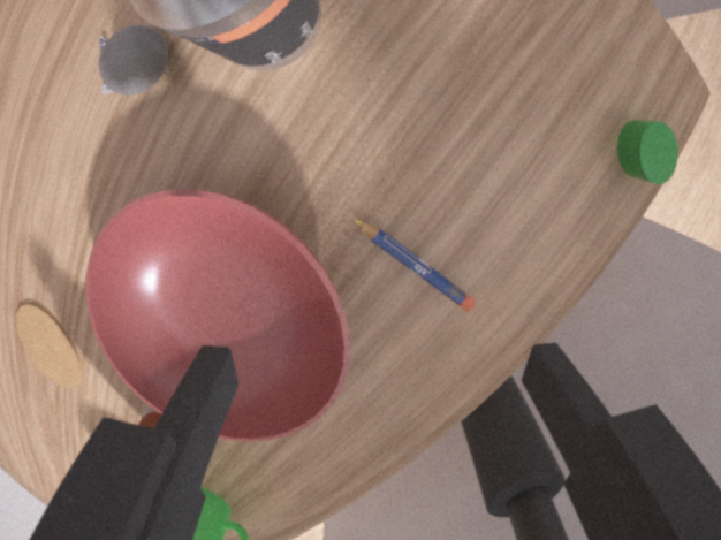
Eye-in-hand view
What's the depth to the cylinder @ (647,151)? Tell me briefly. I'd estimate 0.146 m.
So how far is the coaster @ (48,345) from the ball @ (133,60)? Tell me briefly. Close to 0.272 m.
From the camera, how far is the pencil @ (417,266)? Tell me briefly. The depth is 0.190 m.
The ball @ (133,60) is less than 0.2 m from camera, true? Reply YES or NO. YES
